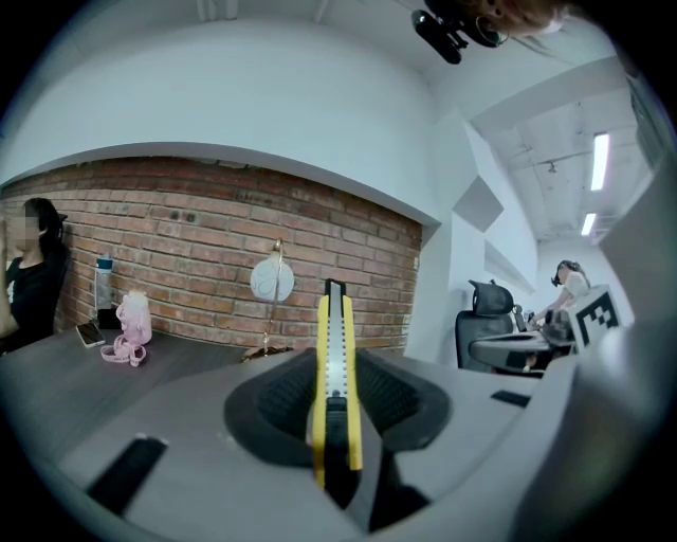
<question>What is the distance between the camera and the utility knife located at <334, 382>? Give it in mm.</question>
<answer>100 millimeters</answer>
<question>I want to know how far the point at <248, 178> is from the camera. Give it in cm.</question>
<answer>51.3 centimeters</answer>
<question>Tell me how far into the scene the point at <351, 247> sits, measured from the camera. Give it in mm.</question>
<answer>672 millimeters</answer>
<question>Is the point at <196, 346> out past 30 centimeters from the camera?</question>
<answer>yep</answer>
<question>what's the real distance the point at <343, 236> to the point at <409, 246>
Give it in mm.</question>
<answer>385 millimeters</answer>
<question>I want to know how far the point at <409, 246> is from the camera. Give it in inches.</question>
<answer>31.3 inches</answer>
